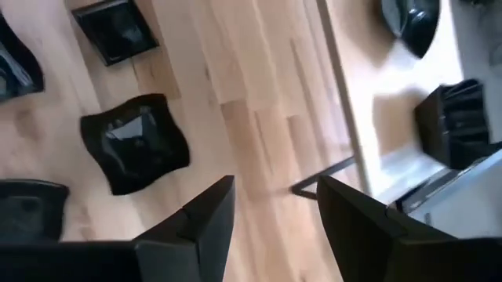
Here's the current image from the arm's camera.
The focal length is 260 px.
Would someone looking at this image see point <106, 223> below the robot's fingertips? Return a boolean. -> True.
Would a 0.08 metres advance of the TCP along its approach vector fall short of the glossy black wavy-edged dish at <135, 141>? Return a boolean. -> True
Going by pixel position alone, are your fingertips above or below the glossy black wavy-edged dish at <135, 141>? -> Below.
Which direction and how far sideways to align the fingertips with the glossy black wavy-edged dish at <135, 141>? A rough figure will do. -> Left: 0.13 metres.
